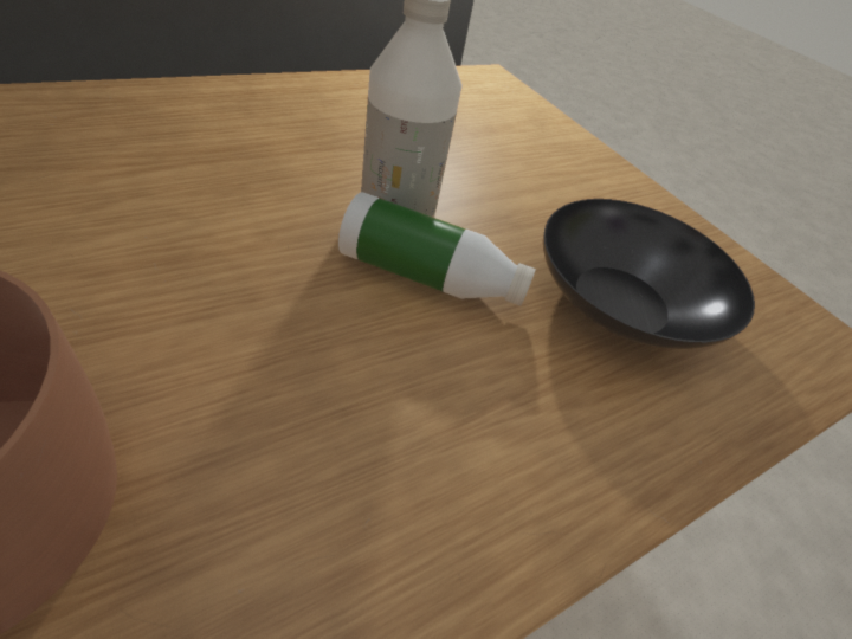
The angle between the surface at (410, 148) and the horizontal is 90°.
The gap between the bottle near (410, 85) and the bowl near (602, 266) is 9 centimetres.
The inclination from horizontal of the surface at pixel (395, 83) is 59°.
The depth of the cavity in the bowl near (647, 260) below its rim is 4 centimetres.
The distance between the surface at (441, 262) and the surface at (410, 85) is 12 centimetres.
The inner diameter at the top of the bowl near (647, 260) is 16 centimetres.
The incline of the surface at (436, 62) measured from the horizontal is 58°.
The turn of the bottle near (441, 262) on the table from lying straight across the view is 20°.
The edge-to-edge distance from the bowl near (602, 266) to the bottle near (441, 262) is 1 centimetre.
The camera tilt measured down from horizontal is 47°.
